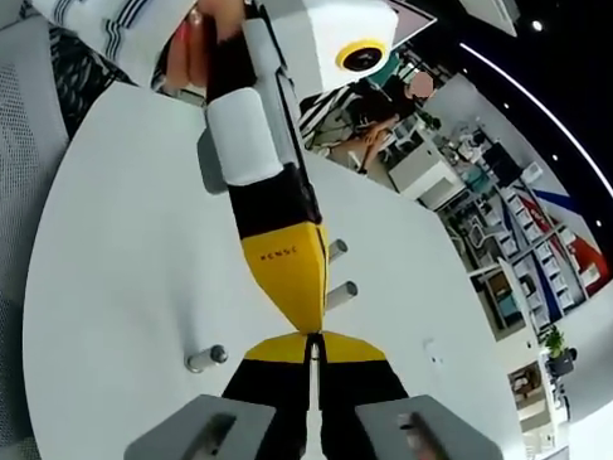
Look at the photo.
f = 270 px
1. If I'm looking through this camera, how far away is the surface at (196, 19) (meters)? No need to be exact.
It's roughly 0.09 m from the lens.
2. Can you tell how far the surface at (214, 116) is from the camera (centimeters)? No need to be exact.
The depth is 8 cm.
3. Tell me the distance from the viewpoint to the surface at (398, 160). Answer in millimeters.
Looks like 3481 mm.
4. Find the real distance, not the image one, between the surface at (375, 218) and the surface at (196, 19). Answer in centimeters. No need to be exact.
About 55 cm.
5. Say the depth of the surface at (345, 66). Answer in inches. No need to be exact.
That's 5 in.
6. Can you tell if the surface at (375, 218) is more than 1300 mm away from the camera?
No.
